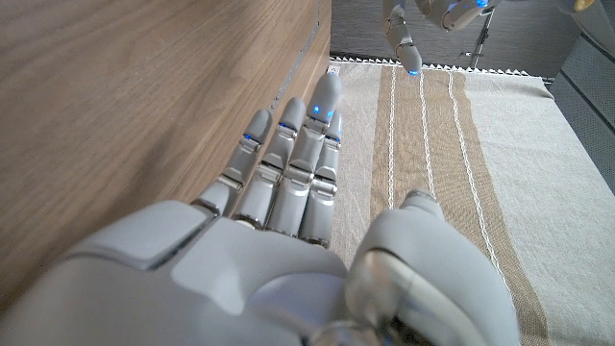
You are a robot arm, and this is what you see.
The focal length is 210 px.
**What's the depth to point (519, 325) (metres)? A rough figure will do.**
0.40

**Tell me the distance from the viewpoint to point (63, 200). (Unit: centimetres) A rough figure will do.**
12

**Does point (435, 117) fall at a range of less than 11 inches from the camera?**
no

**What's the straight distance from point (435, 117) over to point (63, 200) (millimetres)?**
854

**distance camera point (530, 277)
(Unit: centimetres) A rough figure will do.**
44

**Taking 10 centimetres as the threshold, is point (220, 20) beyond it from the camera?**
yes

